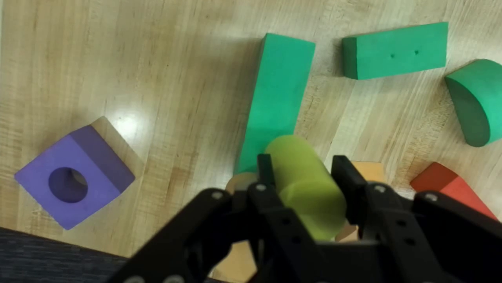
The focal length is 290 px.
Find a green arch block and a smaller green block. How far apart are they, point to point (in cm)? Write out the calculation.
Green arch block: at (276, 90), depth ~ 21.5 cm
Smaller green block: at (400, 51), depth ~ 24.4 cm
Gap in the image plane ~ 11.4 cm
Depth gap = 24.4 - 21.5 = 2.9 cm
Straight-line distance = sqrt(gap in the image plane**2 + depth gap**2) = sqrt(11.4**2 + 2.9**2) = 11.8 cm
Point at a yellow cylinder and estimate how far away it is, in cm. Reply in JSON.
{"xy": [300, 173], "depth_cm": 14.8}
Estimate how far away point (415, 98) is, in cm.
29.2
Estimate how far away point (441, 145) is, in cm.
30.5
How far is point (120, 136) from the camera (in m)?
0.309
